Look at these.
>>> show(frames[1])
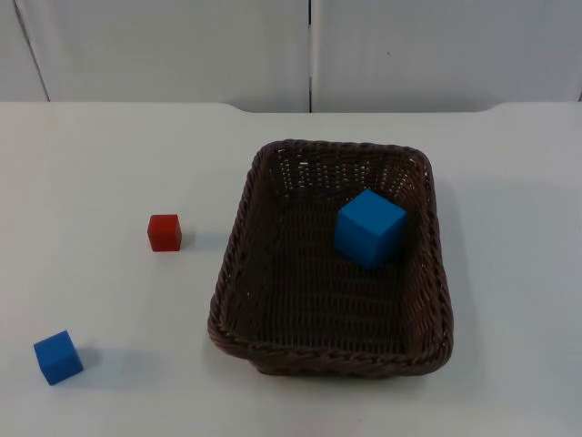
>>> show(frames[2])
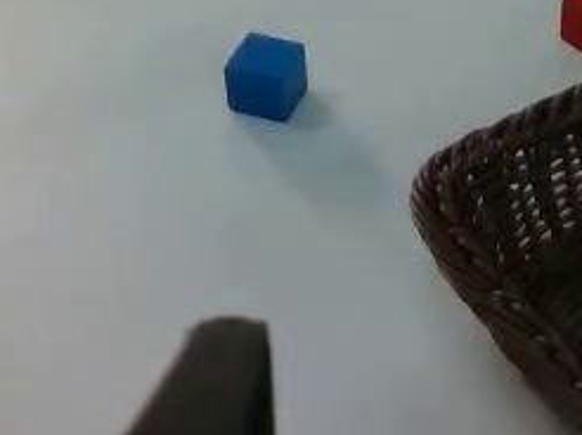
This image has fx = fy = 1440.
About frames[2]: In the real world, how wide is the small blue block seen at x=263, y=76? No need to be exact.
4 centimeters wide.
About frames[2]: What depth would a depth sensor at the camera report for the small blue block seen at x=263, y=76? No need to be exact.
67 centimeters from the camera.
